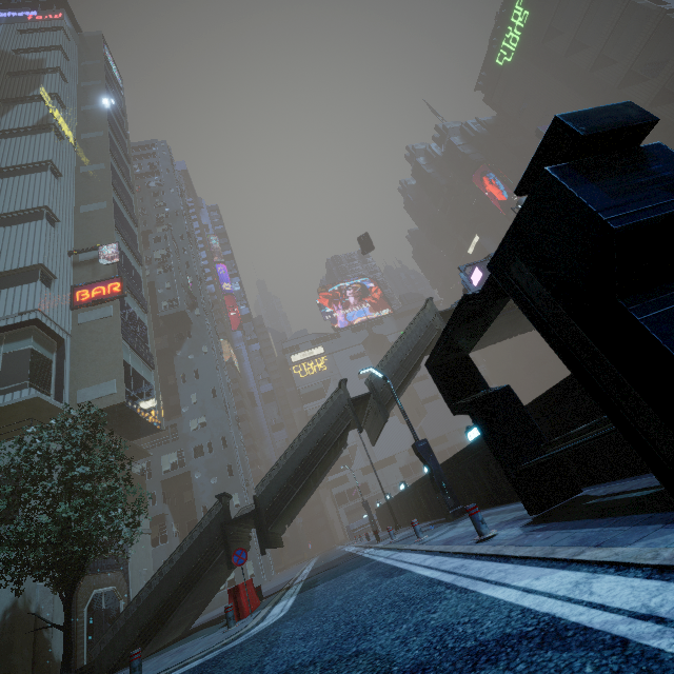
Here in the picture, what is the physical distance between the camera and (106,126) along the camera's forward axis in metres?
35.5

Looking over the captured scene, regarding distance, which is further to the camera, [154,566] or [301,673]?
[154,566]

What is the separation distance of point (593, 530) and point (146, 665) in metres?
12.4

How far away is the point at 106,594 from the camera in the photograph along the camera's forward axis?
18.0 meters

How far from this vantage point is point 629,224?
10.7 ft

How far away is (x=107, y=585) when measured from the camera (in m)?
18.2

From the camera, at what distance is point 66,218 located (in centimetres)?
2684

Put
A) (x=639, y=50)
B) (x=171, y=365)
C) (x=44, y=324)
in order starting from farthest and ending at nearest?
(x=639, y=50) → (x=171, y=365) → (x=44, y=324)

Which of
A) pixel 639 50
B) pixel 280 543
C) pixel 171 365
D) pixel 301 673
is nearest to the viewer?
pixel 301 673

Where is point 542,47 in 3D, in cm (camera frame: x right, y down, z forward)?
(3702, -5198, 6059)

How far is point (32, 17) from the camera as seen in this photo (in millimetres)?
42500

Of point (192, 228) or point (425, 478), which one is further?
point (192, 228)

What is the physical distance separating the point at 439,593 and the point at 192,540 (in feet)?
41.8

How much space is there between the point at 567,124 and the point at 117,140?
4987cm

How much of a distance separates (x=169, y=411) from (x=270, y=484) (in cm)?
3293

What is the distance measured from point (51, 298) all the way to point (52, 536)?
56.9 feet

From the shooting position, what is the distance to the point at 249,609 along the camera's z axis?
10953 mm

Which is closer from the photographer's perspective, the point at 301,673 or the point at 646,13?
the point at 301,673

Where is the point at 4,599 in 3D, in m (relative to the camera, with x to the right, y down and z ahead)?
(-12.67, 10.02, 12.85)

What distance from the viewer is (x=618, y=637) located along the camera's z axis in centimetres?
189

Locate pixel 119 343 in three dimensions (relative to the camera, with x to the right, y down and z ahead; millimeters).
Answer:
(-14227, 448, 22047)

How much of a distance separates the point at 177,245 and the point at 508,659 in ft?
185

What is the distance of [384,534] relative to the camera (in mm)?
24766
